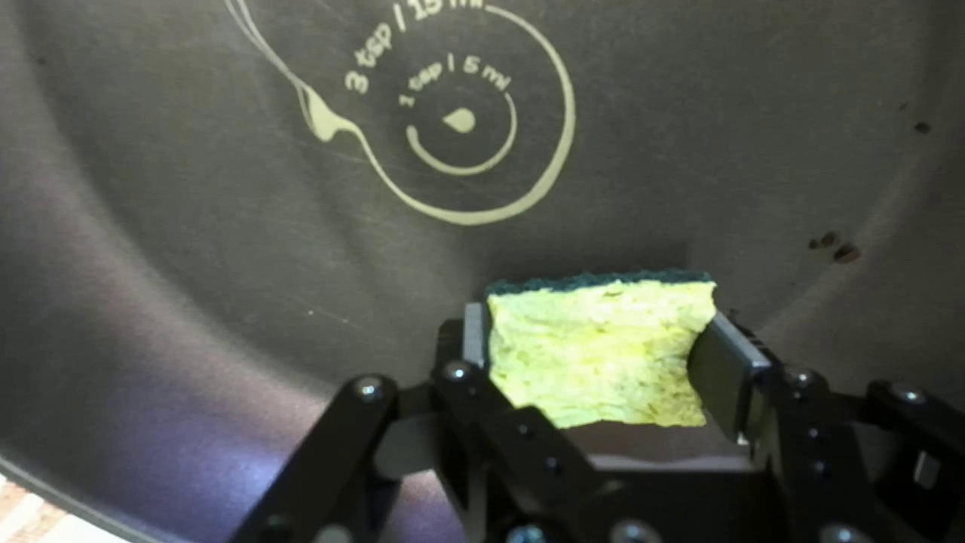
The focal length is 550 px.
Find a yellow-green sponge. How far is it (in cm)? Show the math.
Position in the image: (595, 354)
Edge pixels: (600, 276), (603, 421)
Apparent span = √((603 - 600)² + (421 - 276)²) = 145 px
Physical span ≈ 4.4 cm
Depth = focal length · physical span / apparent span = 550 · 4.4 / 145 = 16.7 cm
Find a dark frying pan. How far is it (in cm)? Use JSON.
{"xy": [226, 188], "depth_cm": 16.2}
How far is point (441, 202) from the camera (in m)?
0.16
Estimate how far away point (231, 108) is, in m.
0.15
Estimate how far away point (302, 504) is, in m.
0.09
